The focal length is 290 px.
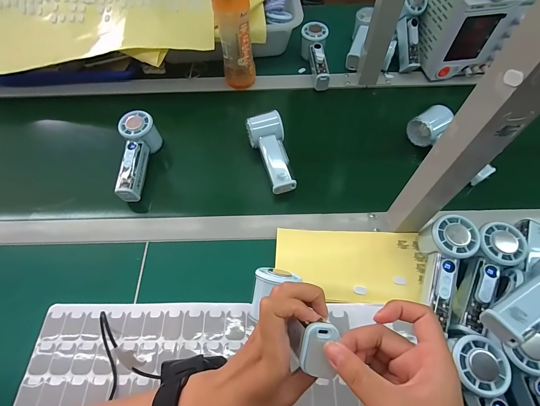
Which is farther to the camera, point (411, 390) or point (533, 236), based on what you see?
point (533, 236)

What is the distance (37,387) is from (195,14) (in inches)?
25.57

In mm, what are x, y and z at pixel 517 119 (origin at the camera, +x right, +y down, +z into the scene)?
(207, -70, 239)

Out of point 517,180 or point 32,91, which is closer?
point 32,91

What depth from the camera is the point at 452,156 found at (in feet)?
0.95

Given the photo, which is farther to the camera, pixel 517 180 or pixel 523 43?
pixel 517 180

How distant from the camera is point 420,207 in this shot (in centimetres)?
37.7

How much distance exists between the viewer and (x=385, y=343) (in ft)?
0.76

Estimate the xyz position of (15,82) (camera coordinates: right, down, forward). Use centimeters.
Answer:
(-57.1, -27.1, 64.2)

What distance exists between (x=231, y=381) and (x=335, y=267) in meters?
0.22

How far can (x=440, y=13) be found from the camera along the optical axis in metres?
0.54

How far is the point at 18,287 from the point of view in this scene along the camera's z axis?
44.6 centimetres

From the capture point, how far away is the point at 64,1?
0.57 m

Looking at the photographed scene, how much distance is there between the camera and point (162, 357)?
34.5 centimetres

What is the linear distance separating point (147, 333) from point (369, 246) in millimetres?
323

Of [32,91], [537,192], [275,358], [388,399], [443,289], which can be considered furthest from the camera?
[537,192]

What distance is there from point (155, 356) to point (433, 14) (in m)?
0.75

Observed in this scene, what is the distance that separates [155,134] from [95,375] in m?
0.37

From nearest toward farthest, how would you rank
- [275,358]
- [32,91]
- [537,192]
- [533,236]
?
[275,358] < [533,236] < [32,91] < [537,192]

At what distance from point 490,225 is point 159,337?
0.45m

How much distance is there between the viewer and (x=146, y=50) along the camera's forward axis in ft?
1.75

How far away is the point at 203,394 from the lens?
0.810 feet

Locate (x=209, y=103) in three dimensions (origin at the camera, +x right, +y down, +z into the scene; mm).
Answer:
(-209, -343, 984)
